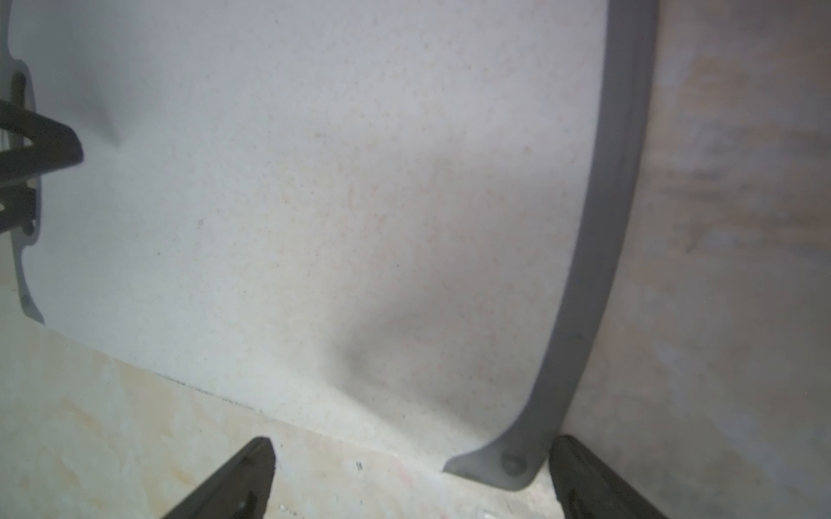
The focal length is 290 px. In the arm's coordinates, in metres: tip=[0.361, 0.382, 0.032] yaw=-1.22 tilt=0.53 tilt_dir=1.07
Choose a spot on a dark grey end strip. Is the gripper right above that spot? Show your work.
Dark grey end strip: at (506, 463)
Spot straight below the gripper: (426, 413)
Offset right in the image ≈ 0.028 m
Offset up in the image ≈ -0.011 m
Image right, in the arm's axes = (cos(yaw), sin(yaw)) = (cos(-1.22), sin(-1.22)) = (0.344, -0.939)
Image up, in the arm's axes = (-sin(yaw), cos(yaw)) = (0.939, 0.344)
Move = offset right × image right + offset up × image up = 0.028 × (0.344, -0.939) + (-0.011) × (0.939, 0.344) = (-0.001, -0.030) m
Target = tip + move = (0.361, 0.382) + (-0.001, -0.030) = (0.360, 0.352) m
Length of the move = √((-0.001)² + (-0.030)²) = 0.030 m
Lined up (within 0.02 m)? 0.030 ≥ 0.02, so no
